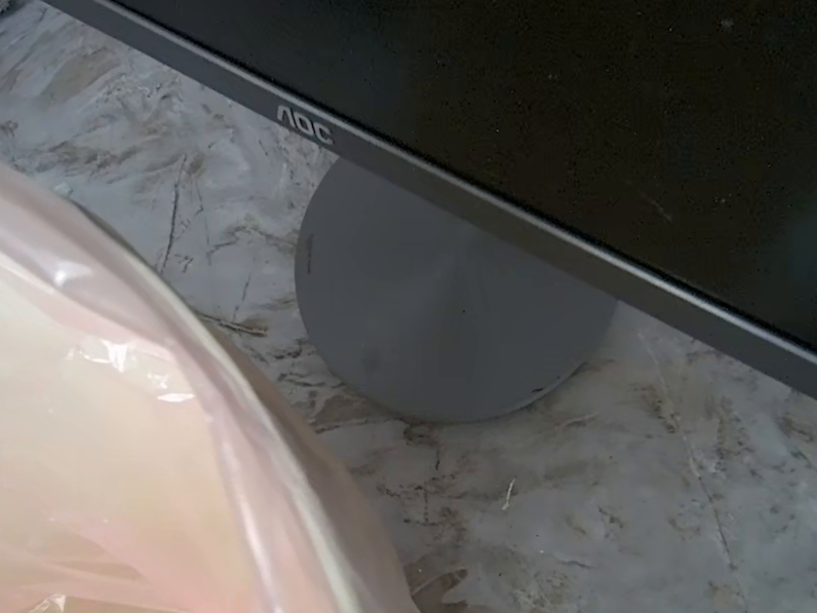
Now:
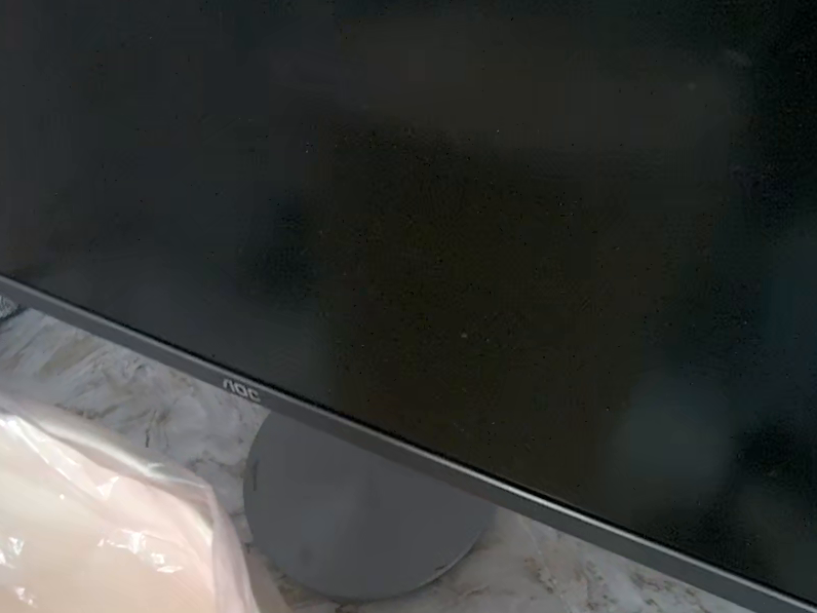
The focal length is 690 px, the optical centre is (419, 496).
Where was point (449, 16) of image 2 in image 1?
out of view
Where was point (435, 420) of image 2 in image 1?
[615, 191]
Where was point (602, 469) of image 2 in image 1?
out of view
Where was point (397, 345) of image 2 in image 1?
[581, 48]
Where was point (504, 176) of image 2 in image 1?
out of view
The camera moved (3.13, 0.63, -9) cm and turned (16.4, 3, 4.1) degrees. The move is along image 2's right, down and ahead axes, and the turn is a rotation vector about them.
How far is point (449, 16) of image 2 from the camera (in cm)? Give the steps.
In image 1: out of view, so can't triangulate
Depth ≈ 17.7 cm
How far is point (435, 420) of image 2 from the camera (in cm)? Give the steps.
In image 1: (615, 191)
Lens distortion: small, but non-square pixels can throw off triangulation
Depth ≈ 28.8 cm
